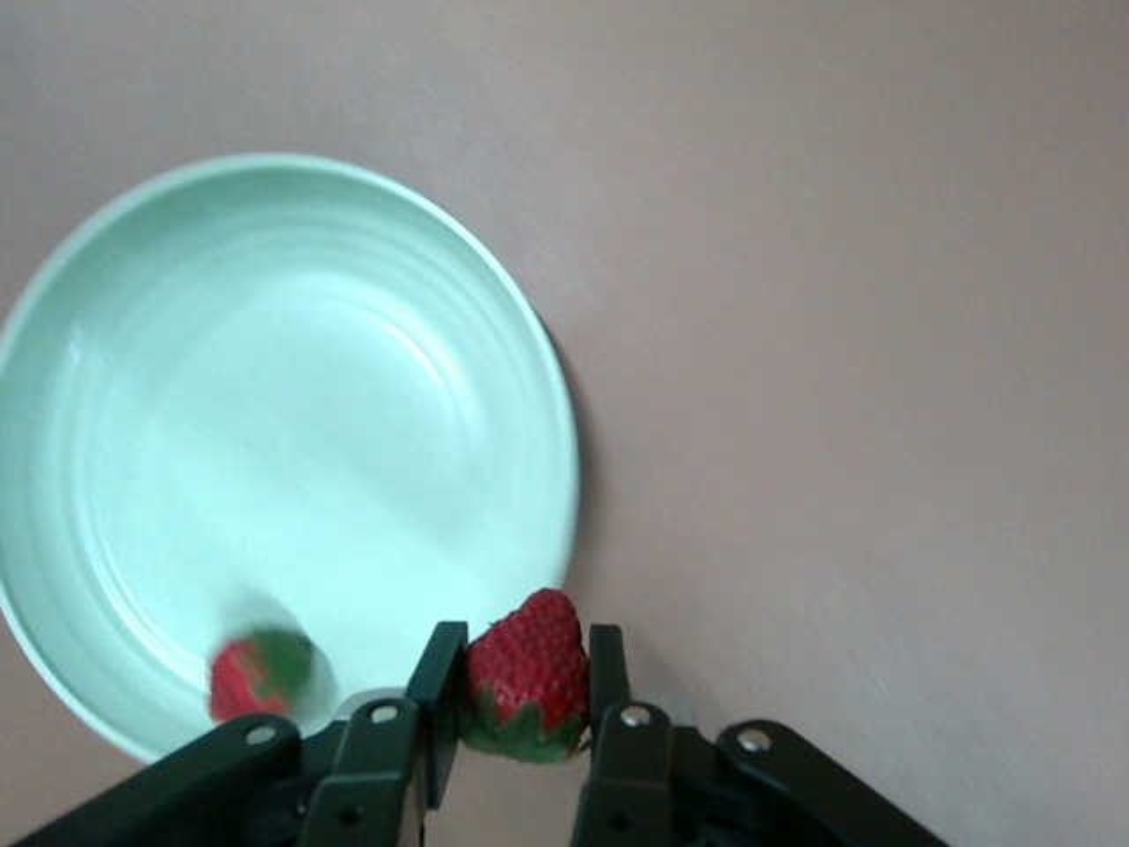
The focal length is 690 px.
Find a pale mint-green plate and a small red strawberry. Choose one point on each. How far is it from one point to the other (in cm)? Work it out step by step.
Pale mint-green plate: pixel (284, 397), depth ≈ 23.4 cm
Small red strawberry: pixel (526, 666), depth ≈ 13.5 cm
Gap in the image plane ≈ 10.6 cm
Depth gap = 23.4 - 13.5 = 9.9 cm
Straight-line distance = sqrt(gap in the image plane^2 + depth gap^2) = sqrt(10.6^2 + 9.9^2) = 14.5 cm
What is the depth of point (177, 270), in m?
0.232
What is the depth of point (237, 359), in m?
0.236
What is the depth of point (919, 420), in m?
0.219
